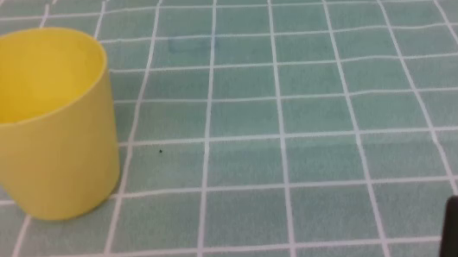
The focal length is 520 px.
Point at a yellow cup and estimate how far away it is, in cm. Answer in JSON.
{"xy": [58, 135], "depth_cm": 24.3}
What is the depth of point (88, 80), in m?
0.300
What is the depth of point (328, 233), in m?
0.286
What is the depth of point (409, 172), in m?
0.317
